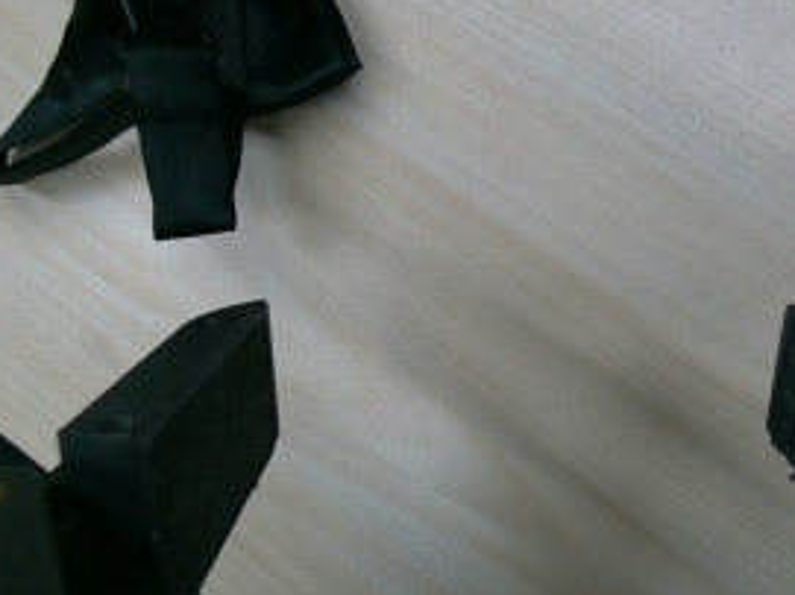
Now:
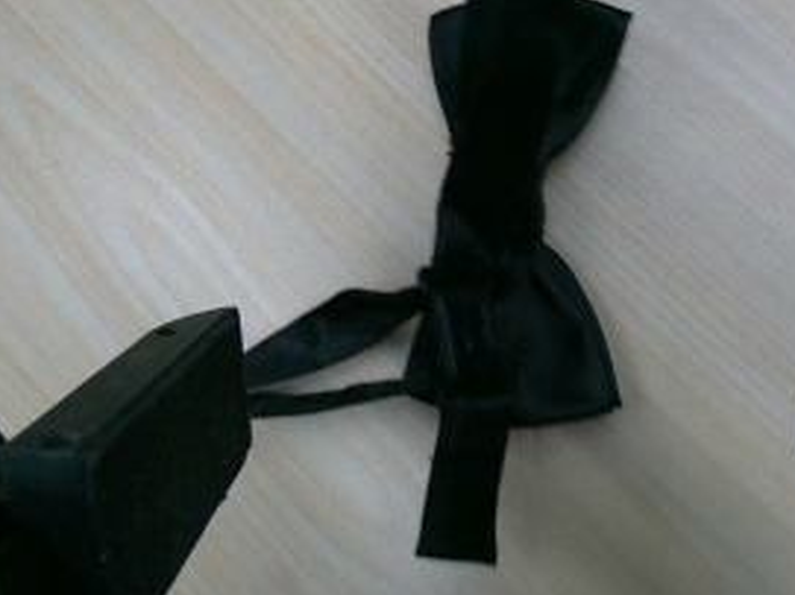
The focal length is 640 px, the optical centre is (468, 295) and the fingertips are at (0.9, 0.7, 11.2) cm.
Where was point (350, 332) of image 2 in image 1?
[95, 74]
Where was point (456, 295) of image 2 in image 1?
out of view
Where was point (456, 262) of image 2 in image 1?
out of view
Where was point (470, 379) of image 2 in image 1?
[153, 28]
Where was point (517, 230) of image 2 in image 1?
out of view
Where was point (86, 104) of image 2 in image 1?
out of view
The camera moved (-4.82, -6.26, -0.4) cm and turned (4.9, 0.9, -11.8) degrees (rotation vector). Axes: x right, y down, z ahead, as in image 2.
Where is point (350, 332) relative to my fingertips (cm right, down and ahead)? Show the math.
Same point in image 1: (95, 74)
Lens distortion: small
With the camera's turn undone = (95, 74) rotated by (-4.9, -0.9, 11.8) degrees = (140, 61)
Disparity in y = 61 - 332 = -271 px
Pixels from centre = 61 - 295 = -234 px
Depth = (focal length * move down - pixels from centre * move ahead) / disparity = (640 * (-6.26) - (-234) * (-0.4)) / (-271) = (-4006.4 - 93.6) / (-271) = -4100 / (-271) = 15.1 cm
Right of the camera = (x - centre x) * depth / focal length = (350 - 468) * 15.1 / 640 = -2.8 cm
Down from the camera = (y - centre y) * depth / focal length = (332 - 295) * 15.1 / 640 = 0.9 cm
From the fingertips = (right, down, depth) - fingertips = (-2.8, 0.9, 15.1) - (0.9, 0.7, 11.2) = (-3.7, 0.2, 3.9) cm
Is that point where the fingertips would close? no
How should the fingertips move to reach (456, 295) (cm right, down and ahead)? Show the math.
Same point in image 1: out of view, so can't triangulate
Depth ~ 12.4 cm
Right of the camera = (x - centre x) * depth / focal length = (456 - 468) * 12.4 / 640 = -0.2 cm
Down from the camera = (y - centre y) * depth / focal length = (295 - 295) * 12.4 / 640 = 0.0 cm
From the fingertips = (right, down, depth) - fingertips = (-0.2, 0.0, 12.4) - (0.9, 0.7, 11.2) = (-1.1, -0.7, 1.2) cm
Is that point where the fingertips would close? maybe
